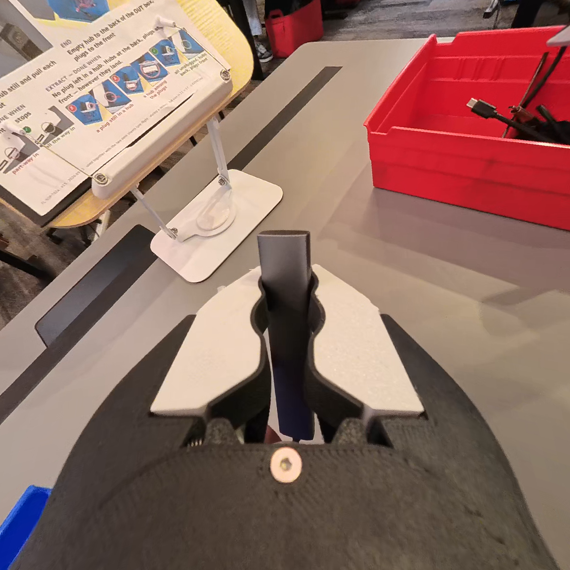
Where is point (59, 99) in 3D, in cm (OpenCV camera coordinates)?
(-22.9, -18.8, 26.4)

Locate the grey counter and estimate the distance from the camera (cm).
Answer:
(410,298), 29.7 cm

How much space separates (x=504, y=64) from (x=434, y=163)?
19.9cm

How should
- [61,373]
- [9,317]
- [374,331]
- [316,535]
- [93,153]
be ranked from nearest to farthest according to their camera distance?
[316,535] < [374,331] < [93,153] < [61,373] < [9,317]

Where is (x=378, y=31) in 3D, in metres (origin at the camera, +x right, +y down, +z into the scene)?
(0.786, -2.112, 2.142)

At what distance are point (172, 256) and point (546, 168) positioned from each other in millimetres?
490

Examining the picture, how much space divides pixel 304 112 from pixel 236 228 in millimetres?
326

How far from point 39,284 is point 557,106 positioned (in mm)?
2383

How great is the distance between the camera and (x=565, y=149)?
22.2 centimetres

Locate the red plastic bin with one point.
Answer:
(475, 164)

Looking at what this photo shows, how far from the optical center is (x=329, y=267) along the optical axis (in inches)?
13.72

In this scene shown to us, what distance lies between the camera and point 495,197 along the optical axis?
0.299 meters

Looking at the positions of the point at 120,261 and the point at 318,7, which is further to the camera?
the point at 318,7

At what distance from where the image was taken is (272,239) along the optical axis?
0.102 m

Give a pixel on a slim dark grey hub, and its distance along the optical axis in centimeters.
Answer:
[285,265], 10.4 centimeters

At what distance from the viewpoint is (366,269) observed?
331mm

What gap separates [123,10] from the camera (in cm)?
28.6

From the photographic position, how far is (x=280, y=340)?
117 mm

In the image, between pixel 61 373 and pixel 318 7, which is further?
pixel 318 7

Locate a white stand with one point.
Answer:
(215, 213)

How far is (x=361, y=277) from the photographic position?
0.328m

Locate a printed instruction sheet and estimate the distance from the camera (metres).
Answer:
[84,86], 0.272 metres
